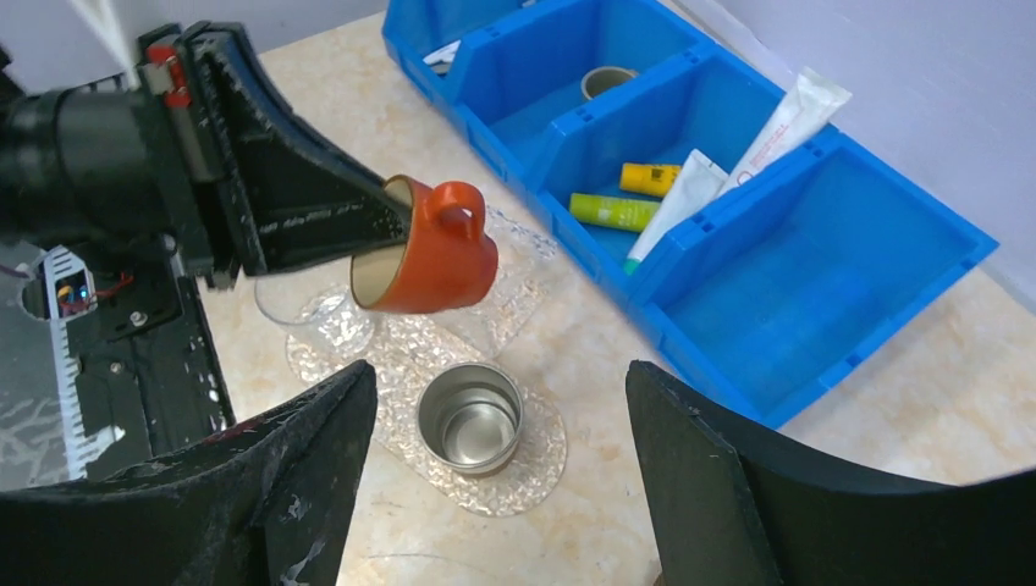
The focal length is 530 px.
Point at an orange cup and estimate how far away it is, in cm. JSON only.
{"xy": [429, 275], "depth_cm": 22.6}
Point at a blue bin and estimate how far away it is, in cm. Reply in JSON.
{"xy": [778, 286], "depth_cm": 51.8}
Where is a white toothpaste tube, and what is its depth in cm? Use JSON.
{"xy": [699, 177], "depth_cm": 53.1}
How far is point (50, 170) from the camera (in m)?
0.193
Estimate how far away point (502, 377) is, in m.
0.395
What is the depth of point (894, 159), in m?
0.597
